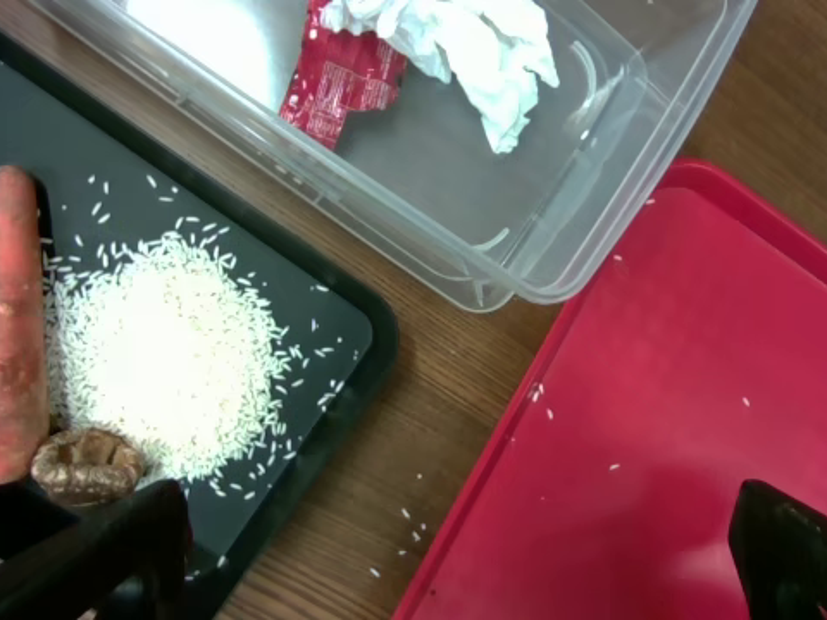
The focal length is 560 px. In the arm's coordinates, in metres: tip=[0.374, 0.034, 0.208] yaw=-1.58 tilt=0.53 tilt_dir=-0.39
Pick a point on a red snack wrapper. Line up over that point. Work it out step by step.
Red snack wrapper: pixel (350, 68)
Where the gripper would land: (379, 384)
Offset right in the image ~ -0.017 m
Offset up in the image ~ 0.163 m
Image right, in the arm's axes = (cos(yaw), sin(yaw)) = (cos(-1.58), sin(-1.58)) = (-0.009, -1.000)
Image up, in the arm's axes = (-sin(yaw), cos(yaw)) = (1.000, -0.009)
Move = offset right * image right + offset up * image up = -0.017 * (-0.009, -1.000) + 0.163 * (1.000, -0.009) = (0.163, 0.016) m
New position = tip + move = (0.374, 0.034) + (0.163, 0.016) = (0.537, 0.050) m
Distance to move = sqrt(0.163**2 + 0.016**2) = 0.164 m
Lined up before moving (within 0.02 m)? 0.164 >= 0.02, so no
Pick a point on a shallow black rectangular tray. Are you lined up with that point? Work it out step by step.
Shallow black rectangular tray: pixel (2, 112)
Where the gripper would land: (379, 384)
Offset right in the image ~ -0.184 m
Offset up in the image ~ 0.134 m
Image right, in the arm's axes = (cos(yaw), sin(yaw)) = (cos(-1.58), sin(-1.58)) = (-0.009, -1.000)
Image up, in the arm's axes = (-sin(yaw), cos(yaw)) = (1.000, -0.009)
Move = offset right * image right + offset up * image up = -0.184 * (-0.009, -1.000) + 0.134 * (1.000, -0.009) = (0.136, 0.183) m
New position = tip + move = (0.374, 0.034) + (0.136, 0.183) = (0.510, 0.217) m
Distance to move = sqrt(0.136**2 + 0.183**2) = 0.228 m
Lined up (within 0.02 m)? 0.228 >= 0.02, so no
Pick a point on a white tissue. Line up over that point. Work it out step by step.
White tissue: pixel (476, 40)
Where the gripper would land: (379, 384)
Offset right in the image ~ 0.045 m
Offset up in the image ~ 0.181 m
Image right, in the arm's axes = (cos(yaw), sin(yaw)) = (cos(-1.58), sin(-1.58)) = (-0.009, -1.000)
Image up, in the arm's axes = (-sin(yaw), cos(yaw)) = (1.000, -0.009)
Move = offset right * image right + offset up * image up = 0.045 * (-0.009, -1.000) + 0.181 * (1.000, -0.009) = (0.181, -0.047) m
New position = tip + move = (0.374, 0.034) + (0.181, -0.047) = (0.555, -0.013) m
Distance to move = sqrt(0.181**2 + (-0.047)**2) = 0.187 m
Lined up before moving (within 0.02 m)? 0.187 >= 0.02, so no
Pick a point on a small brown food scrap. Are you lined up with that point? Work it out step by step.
Small brown food scrap: pixel (87, 467)
Where the gripper would land: (379, 384)
Offset right in the image ~ -0.133 m
Offset up in the image ~ -0.034 m
Image right, in the arm's axes = (cos(yaw), sin(yaw)) = (cos(-1.58), sin(-1.58)) = (-0.009, -1.000)
Image up, in the arm's axes = (-sin(yaw), cos(yaw)) = (1.000, -0.009)
Move = offset right * image right + offset up * image up = -0.133 * (-0.009, -1.000) + (-0.034) * (1.000, -0.009) = (-0.033, 0.133) m
New position = tip + move = (0.374, 0.034) + (-0.033, 0.133) = (0.341, 0.167) m
Distance to move = sqrt((-0.033)**2 + 0.133**2) = 0.137 m
Lined up (within 0.02 m)? 0.137 >= 0.02, so no
